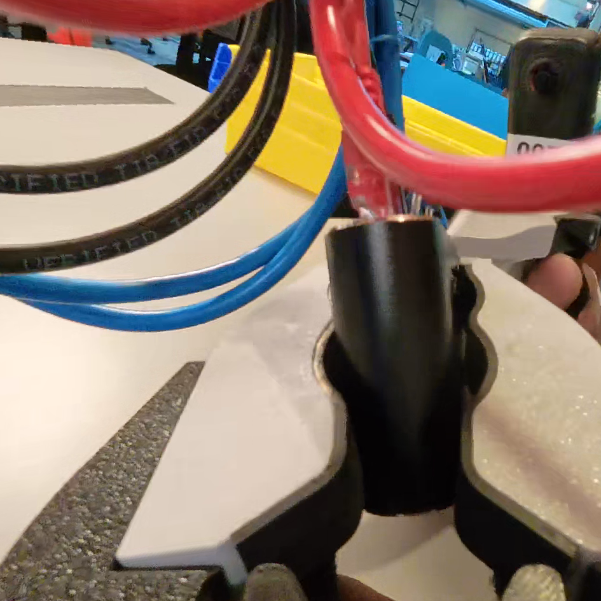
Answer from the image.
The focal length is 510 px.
> Need depth of the black switch located at (390, 357) from the camera.
A) 8.9 centimeters
B) 4.4 centimeters
C) 2.2 centimeters
A
> Report the depth value at the yellow bin located at (298, 133).
A) 519.8 centimeters
B) 112.0 centimeters
C) 52.0 centimeters
D) 241.2 centimeters
C
> how far away is point (13, 102) from the yellow bin located at (298, 133)
A) 5.8 centimeters
B) 24.3 centimeters
C) 15.1 centimeters
D) 9.3 centimeters
B
> Am I right that point (283, 178) is closer to the camera than point (469, 459), or not?
A) No
B) Yes
A
> What distance is there between point (283, 178) and the black switch located at (390, 357)?
A) 48.6 centimeters
B) 23.7 centimeters
A
> Looking at this photo, is point (335, 312) farther from the camera than point (105, 498)?
A) No
B) Yes
B
> Find the distance between point (27, 441) and point (105, 498).
A) 15.4 centimeters
B) 9.5 centimeters
A
> Where along the depth axis is point (224, 14), counting from the camera?
A) 15.8 centimeters
B) 4.0 centimeters
C) 31.4 centimeters
D) 8.0 centimeters
D
